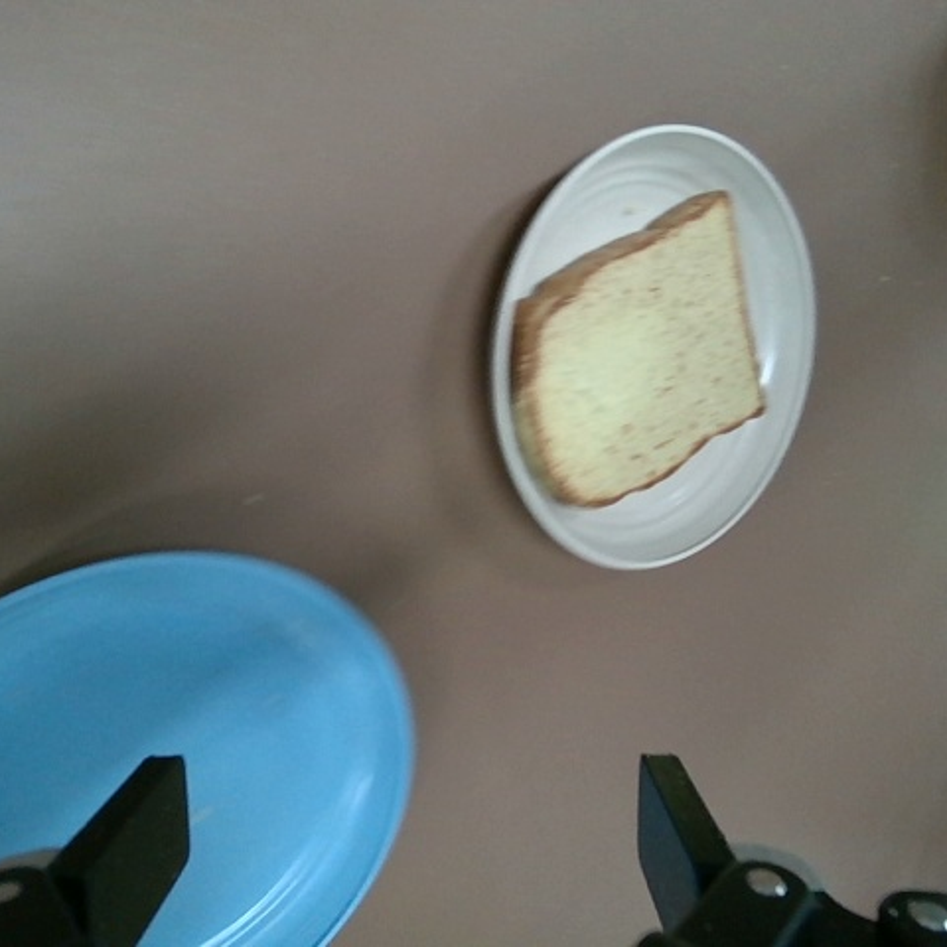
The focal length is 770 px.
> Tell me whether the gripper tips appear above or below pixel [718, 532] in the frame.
below
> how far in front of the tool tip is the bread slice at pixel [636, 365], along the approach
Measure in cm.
approx. 19.5 cm
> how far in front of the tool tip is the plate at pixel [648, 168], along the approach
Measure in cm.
approx. 19.4 cm
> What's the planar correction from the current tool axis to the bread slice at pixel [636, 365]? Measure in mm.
88 mm to the right, then 99 mm up
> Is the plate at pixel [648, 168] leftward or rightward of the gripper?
right
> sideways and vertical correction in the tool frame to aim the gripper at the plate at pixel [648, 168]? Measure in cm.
9.2 cm to the right, then 18.6 cm up
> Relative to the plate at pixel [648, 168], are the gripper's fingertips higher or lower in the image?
lower
